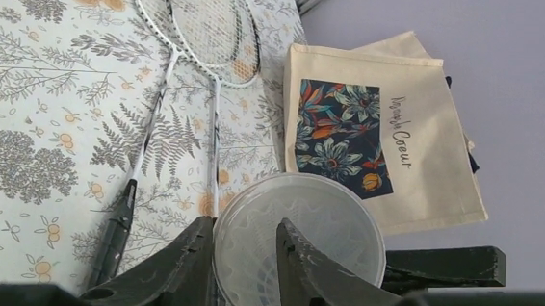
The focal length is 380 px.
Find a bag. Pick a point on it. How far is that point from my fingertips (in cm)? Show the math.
Where the fingertips would meet: at (243, 227), depth ≈ 14.9 cm
Bag: at (374, 124), depth ≈ 57.5 cm
Ahead = object depth − fingertip depth = 57.5 − 14.9 = 42.6 cm
Right of the fingertips ≈ 19.6 cm
Down from the fingertips ≈ -10.2 cm
Total distance = √(ahead² + right² + down²) = √(42.6² + 19.6² + (-10.2)²) = 48.0 cm
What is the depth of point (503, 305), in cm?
3.3
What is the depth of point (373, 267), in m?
0.142
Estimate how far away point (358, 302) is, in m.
0.070
